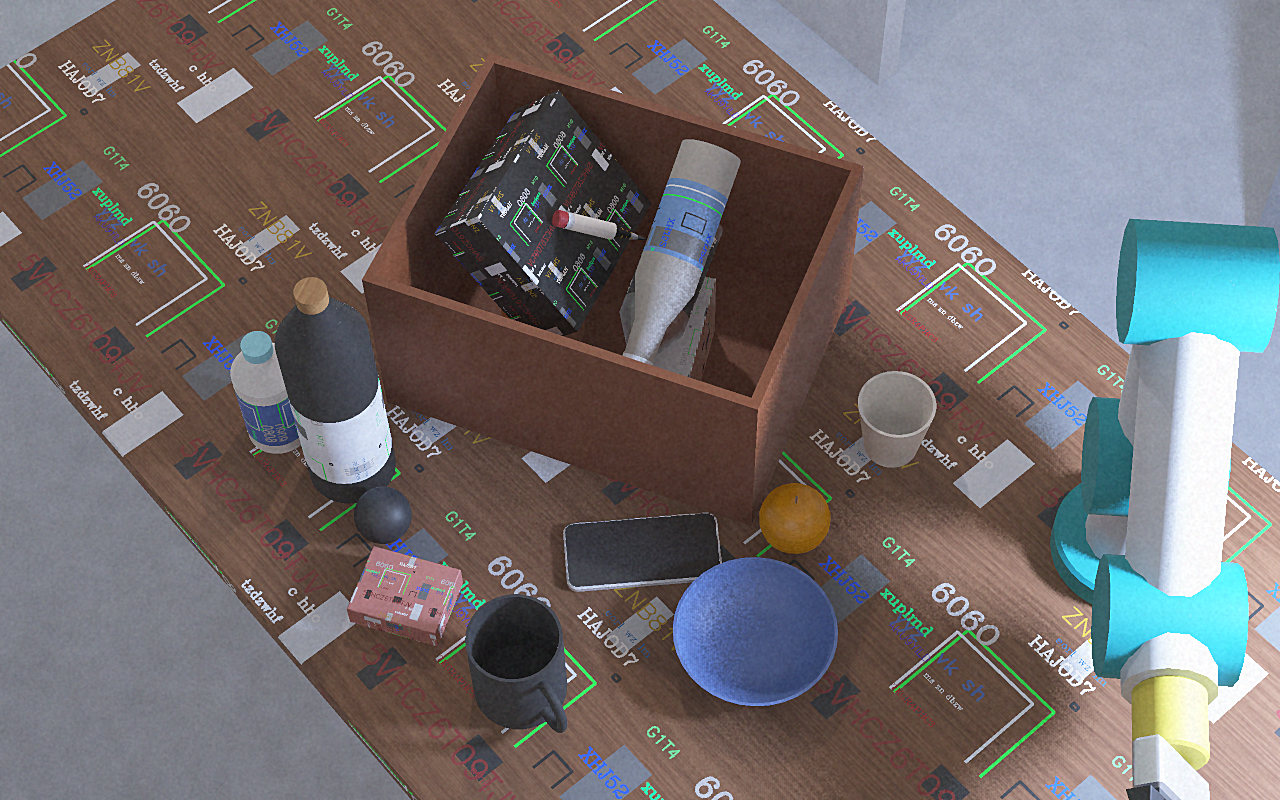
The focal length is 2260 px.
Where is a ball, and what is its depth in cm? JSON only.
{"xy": [382, 515], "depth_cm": 219.8}
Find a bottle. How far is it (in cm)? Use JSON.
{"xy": [334, 394], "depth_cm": 209.5}
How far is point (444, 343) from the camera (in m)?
2.182
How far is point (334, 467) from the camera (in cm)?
220.6
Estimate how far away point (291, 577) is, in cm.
222.4
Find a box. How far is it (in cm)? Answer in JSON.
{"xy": [405, 596], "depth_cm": 217.8}
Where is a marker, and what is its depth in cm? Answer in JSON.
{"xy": [591, 226], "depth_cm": 220.5}
